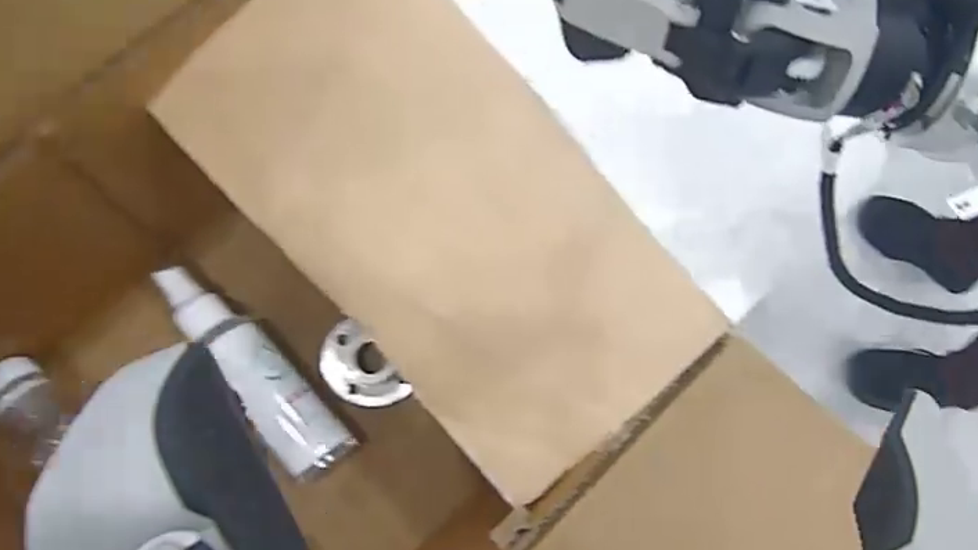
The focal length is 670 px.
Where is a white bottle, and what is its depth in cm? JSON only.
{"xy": [287, 412], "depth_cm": 35.0}
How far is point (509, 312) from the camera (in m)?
0.273
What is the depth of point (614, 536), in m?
0.251
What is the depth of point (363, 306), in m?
0.270
